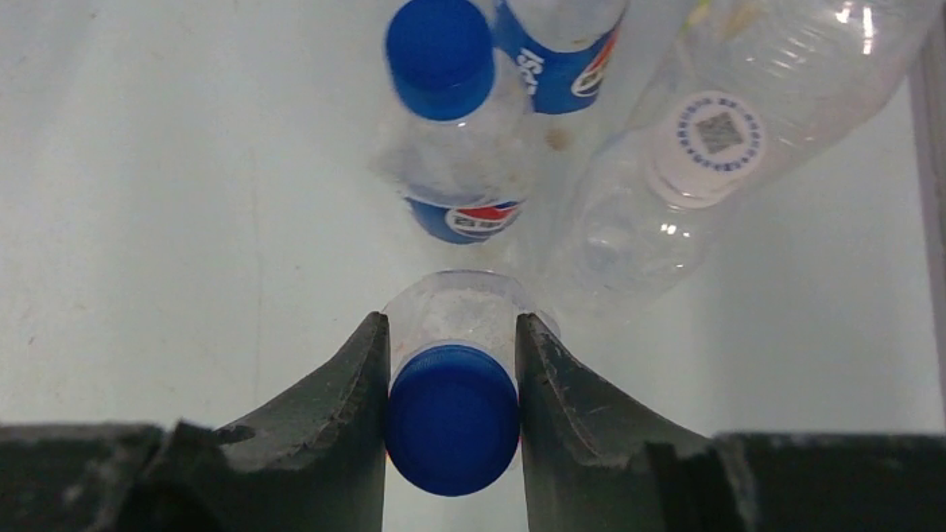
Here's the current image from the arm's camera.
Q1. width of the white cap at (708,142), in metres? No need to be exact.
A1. Around 0.04 m across.

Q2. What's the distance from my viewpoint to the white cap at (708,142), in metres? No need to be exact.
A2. 0.17 m, roughly.

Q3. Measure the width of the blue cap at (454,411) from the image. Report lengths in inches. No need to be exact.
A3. Close to 1 in.

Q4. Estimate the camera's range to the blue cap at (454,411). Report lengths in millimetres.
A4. Somewhere near 111 mm.

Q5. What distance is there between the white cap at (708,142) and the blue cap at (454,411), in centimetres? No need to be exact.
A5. 11 cm

